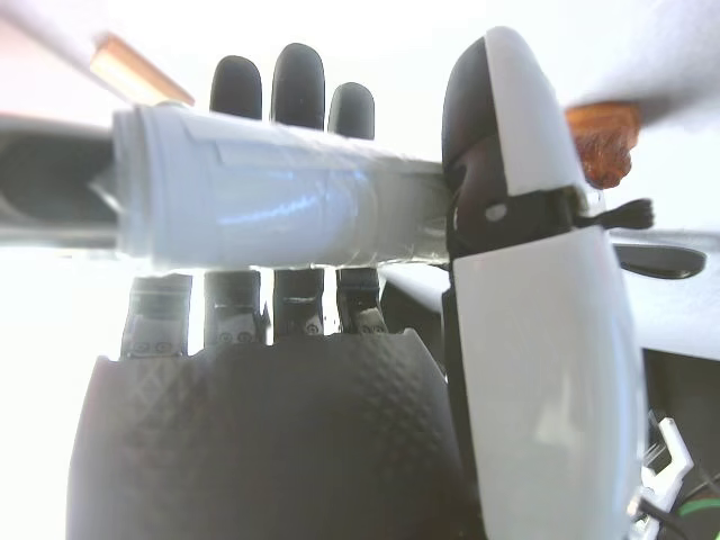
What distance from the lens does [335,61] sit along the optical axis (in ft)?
0.618

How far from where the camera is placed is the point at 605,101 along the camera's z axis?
158mm

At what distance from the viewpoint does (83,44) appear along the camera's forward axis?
0.231 metres

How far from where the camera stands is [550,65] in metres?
0.150

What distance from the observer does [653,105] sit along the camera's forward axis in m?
0.151

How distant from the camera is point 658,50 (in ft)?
0.420

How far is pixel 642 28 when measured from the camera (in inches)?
4.84

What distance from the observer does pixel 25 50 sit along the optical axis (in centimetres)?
24.1

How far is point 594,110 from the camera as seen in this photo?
0.162m
